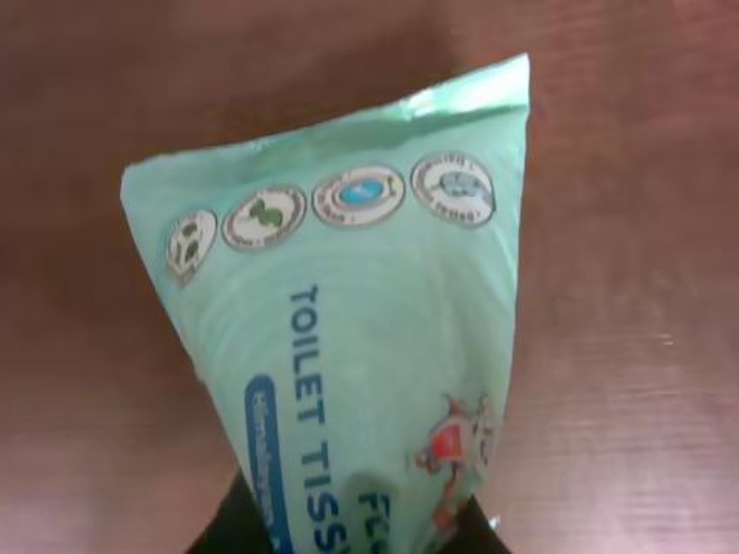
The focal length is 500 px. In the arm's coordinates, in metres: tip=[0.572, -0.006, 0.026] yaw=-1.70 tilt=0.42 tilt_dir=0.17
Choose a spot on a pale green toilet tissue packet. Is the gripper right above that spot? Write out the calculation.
Pale green toilet tissue packet: pixel (353, 293)
Spot straight below the gripper: (363, 413)
Offset right in the picture ~ 0.004 m
Offset up in the picture ~ 0.033 m
Picture right, in the arm's axes = (cos(yaw), sin(yaw)) = (cos(-1.70), sin(-1.70)) = (-0.129, -0.992)
Picture up, in the arm's axes = (-sin(yaw), cos(yaw)) = (0.992, -0.129)
Move = offset right * picture right + offset up * picture up = 0.004 * (-0.129, -0.992) + 0.033 * (0.992, -0.129) = (0.032, -0.008) m
New position = tip + move = (0.572, -0.006) + (0.032, -0.008) = (0.604, -0.014) m
Distance to move = sqrt(0.032**2 + (-0.008)**2) = 0.033 m
Lined up (within 0.02 m)? 0.033 >= 0.02, so no
